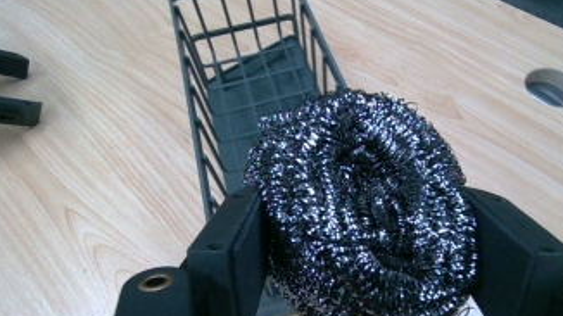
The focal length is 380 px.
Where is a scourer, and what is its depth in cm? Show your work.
Pixel: (354, 171)
Edge pixels: (269, 243), (460, 194)
Span in pixels = sqrt((460 - 269)^2 + (243 - 194)^2) = 197 px
Real span: about 4.8 cm
Distance from the camera = focal length * real span / span in pixels = 380 * 4.8 / 197 = 9.3 cm
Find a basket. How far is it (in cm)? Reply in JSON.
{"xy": [258, 63], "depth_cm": 32.8}
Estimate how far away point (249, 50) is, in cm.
38.3
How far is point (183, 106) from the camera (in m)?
0.348
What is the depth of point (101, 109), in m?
0.349
